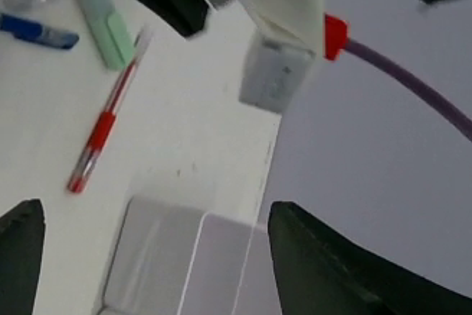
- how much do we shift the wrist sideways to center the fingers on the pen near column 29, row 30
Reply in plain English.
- For the fingers to line up with the pen near column 29, row 30, the hand should shift 7.6 centimeters to the left.
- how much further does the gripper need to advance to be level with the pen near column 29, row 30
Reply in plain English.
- The fingertips would draw even with the pen near column 29, row 30 after a forward move of 18.9 centimeters.
